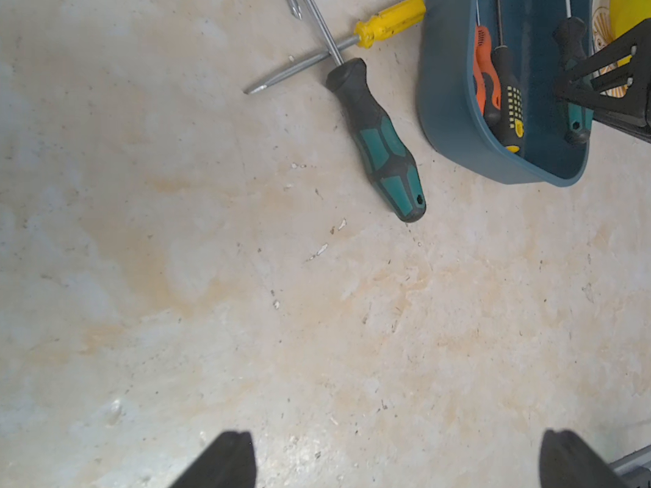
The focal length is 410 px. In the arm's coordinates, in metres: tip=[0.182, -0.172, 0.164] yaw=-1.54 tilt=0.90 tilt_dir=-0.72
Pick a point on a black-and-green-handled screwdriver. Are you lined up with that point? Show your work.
Black-and-green-handled screwdriver: at (571, 43)
Going straight down, the gripper lands at: (191, 347)
Gap right in the image ~ 0.249 m
Gap up in the image ~ 0.203 m
Image right, in the arm's axes = (cos(yaw), sin(yaw)) = (cos(-1.54), sin(-1.54)) = (0.031, -1.000)
Image up, in the arm's axes = (-sin(yaw), cos(yaw)) = (1.000, 0.031)
Move = gap right * image right + gap up * image up = 0.249 * (0.031, -1.000) + 0.203 * (1.000, 0.031) = (0.211, -0.243) m
Goal = tip + move = (0.182, -0.172) + (0.211, -0.243) = (0.393, -0.415) m
Length of the move = sqrt(0.211**2 + (-0.243)**2) = 0.322 m
Lined up (within 0.02 m)? 0.322 >= 0.02, so no
